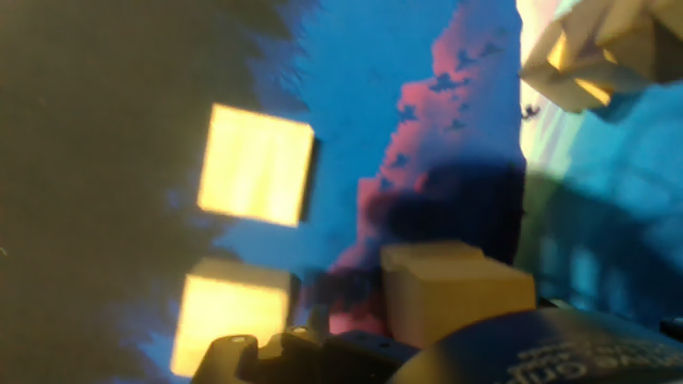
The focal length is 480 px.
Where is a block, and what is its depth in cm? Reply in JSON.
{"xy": [259, 144], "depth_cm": 29.0}
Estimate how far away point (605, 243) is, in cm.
38.1
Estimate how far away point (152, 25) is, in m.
0.334
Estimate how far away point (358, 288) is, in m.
0.357
